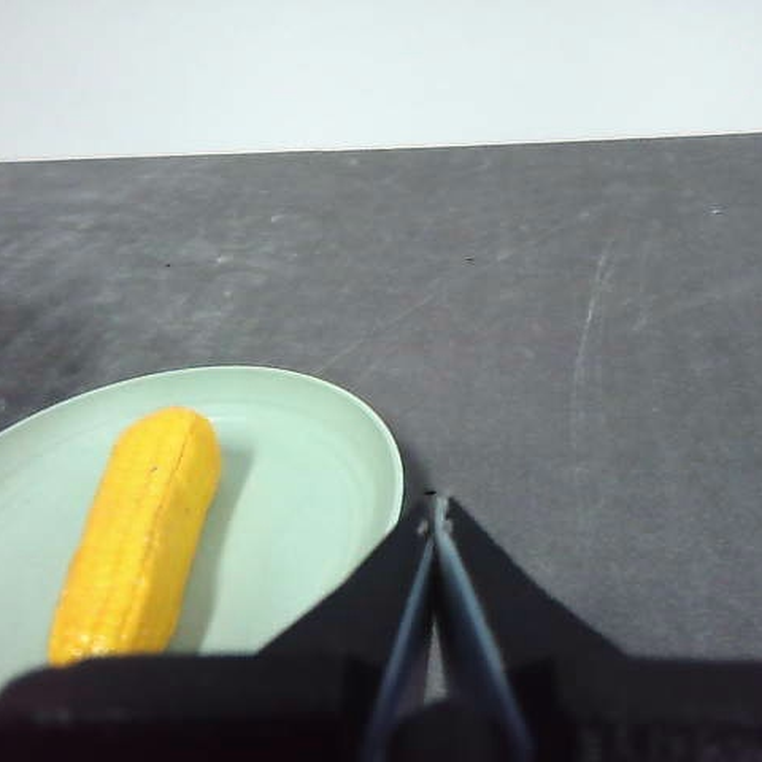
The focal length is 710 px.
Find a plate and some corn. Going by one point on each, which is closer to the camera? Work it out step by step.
Plate: pixel (308, 496), depth ≈ 31.1 cm
Corn: pixel (126, 583), depth ≈ 23.3 cm
Compare the depths: 23.3 < 31.1
Closer to the camera: corn
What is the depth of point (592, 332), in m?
0.419
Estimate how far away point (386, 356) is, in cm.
41.2
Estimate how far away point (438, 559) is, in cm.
11.1
